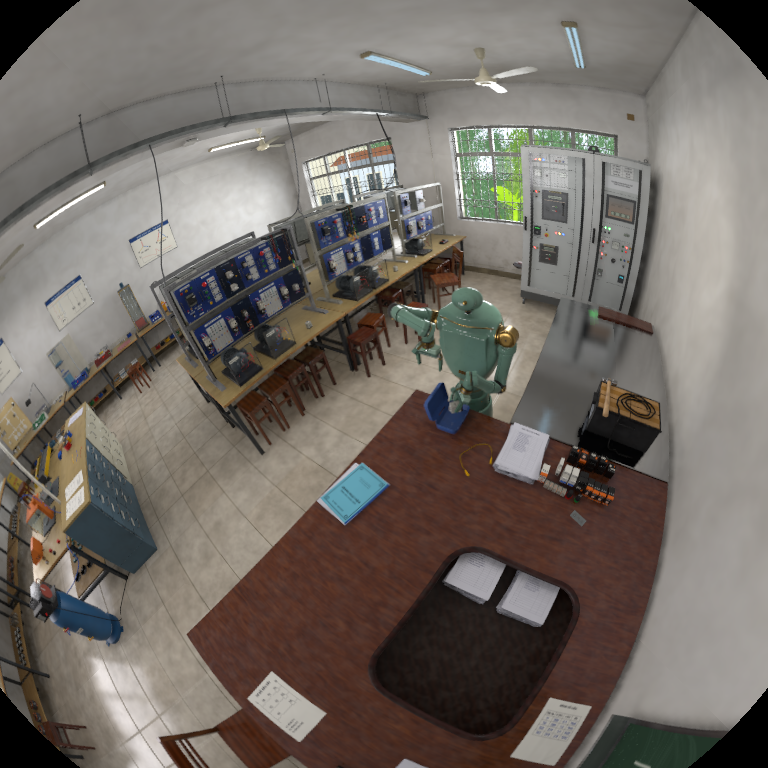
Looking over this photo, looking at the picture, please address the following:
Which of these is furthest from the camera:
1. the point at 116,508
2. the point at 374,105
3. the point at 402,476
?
the point at 374,105

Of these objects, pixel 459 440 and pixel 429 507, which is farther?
pixel 459 440

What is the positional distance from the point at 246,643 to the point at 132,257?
20.913ft

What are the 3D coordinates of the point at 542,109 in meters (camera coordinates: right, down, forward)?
(2.281, -3.950, 2.475)

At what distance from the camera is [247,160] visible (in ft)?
16.166

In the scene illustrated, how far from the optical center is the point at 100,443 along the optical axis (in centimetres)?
228.8

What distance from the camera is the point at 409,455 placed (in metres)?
1.539

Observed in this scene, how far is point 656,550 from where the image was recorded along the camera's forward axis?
0.801 m

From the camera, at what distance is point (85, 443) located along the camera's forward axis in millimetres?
1874

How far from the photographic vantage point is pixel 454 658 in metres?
0.851

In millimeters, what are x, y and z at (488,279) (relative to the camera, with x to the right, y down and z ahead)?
(1861, -1861, 4812)

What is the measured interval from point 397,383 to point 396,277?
133.7 cm

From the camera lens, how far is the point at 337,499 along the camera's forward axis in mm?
1390

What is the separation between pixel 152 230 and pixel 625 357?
7405mm

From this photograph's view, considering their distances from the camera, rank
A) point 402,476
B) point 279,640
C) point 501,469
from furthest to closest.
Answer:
point 402,476 → point 501,469 → point 279,640

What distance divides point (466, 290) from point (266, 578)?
1.728 metres

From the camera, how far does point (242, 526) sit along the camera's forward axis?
2098mm

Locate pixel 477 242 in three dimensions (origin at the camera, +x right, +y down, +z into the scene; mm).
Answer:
(1684, -2548, 4718)

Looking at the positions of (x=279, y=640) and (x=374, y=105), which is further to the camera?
(x=374, y=105)

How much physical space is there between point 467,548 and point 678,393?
1686 mm

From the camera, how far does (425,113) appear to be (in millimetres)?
3493

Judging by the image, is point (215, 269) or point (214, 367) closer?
point (215, 269)

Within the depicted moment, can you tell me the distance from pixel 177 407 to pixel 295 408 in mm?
2044
